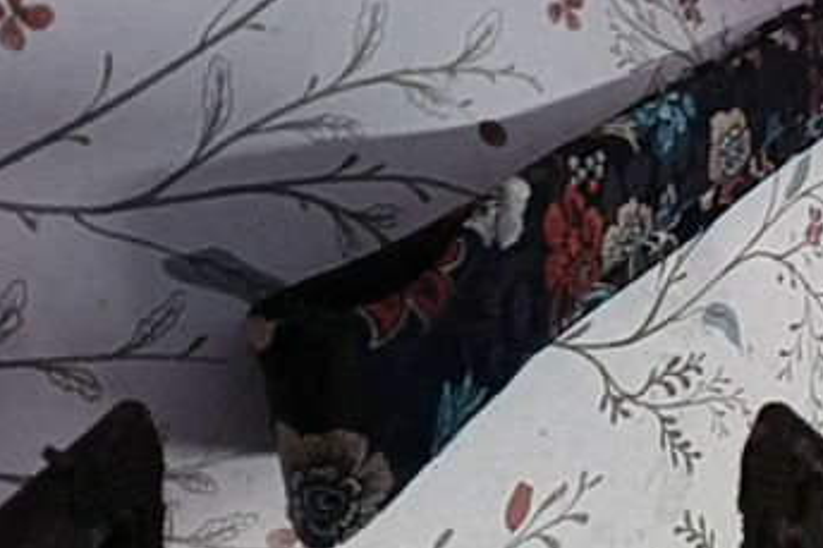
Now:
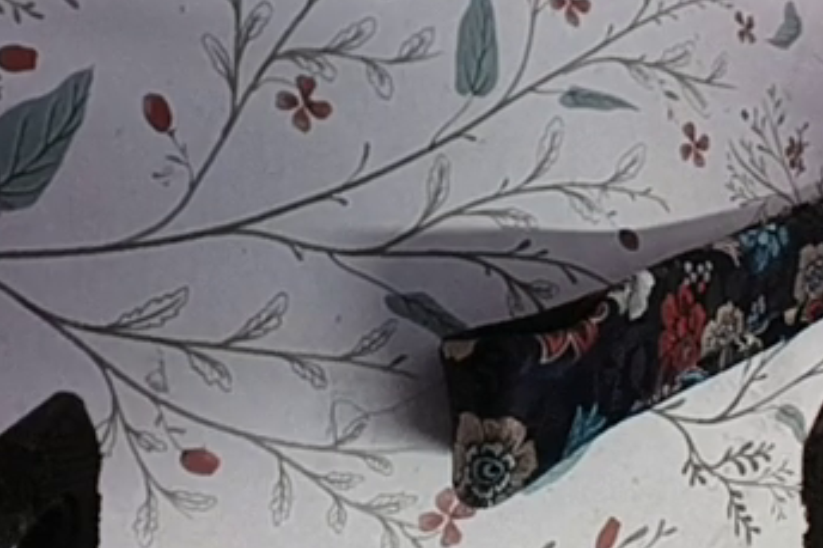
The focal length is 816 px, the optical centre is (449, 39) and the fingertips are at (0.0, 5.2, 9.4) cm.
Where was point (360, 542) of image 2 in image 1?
out of view
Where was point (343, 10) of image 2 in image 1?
out of view
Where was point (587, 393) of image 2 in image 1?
[453, 364]
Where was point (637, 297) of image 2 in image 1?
[508, 218]
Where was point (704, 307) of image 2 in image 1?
[600, 211]
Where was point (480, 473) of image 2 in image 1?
[314, 506]
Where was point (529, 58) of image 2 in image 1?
out of view
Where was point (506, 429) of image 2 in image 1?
[336, 446]
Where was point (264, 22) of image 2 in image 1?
out of view
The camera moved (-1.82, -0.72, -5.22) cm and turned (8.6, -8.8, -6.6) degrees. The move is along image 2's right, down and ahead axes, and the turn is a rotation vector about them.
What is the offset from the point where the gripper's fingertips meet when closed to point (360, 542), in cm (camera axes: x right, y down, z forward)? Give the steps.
Match in image 1: out of view, so can't triangulate
Depth: about 15.7 cm
Right of the camera: about -2.0 cm
Down from the camera: about 11.1 cm
From the fingertips = (right, down, depth) - fingertips = (-2.0, 11.1, 15.7) - (0.0, 5.2, 9.4) = (-2.0, 5.9, 6.3) cm
Between the fingers? no
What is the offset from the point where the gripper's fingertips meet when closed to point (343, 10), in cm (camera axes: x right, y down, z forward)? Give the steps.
Match in image 1: out of view, so can't triangulate
Depth: about 18.8 cm
Right of the camera = (x - centre x) * depth / focal length = (343 - 449) * 18.8 / 816 = -2.4 cm
Down from the camera = (y - centre y) * depth / focal length = (10 - 39) * 18.8 / 816 = -0.7 cm
From the fingertips = (right, down, depth) - fingertips = (-2.4, -0.7, 18.8) - (0.0, 5.2, 9.4) = (-2.4, -5.9, 9.4) cm
Between the fingers? no
